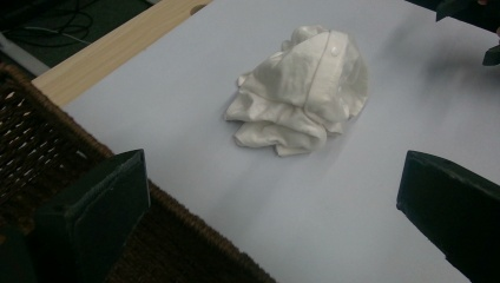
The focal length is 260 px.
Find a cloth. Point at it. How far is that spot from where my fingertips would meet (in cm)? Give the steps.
Where the fingertips would meet: at (271, 158), depth ≈ 11.4 cm
Cloth: at (303, 89), depth ≈ 24.8 cm
Forward = object depth - fingertip depth = 24.8 - 11.4 = 13.4 cm
Right of the fingertips ≈ 4.2 cm
Down from the fingertips ≈ -5.9 cm
Distance = √(forward² + right² + down²) = √(13.4² + 4.2² + (-5.9)²) = 15.2 cm
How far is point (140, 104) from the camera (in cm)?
34.7
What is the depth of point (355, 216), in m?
0.28
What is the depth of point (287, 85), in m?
0.26
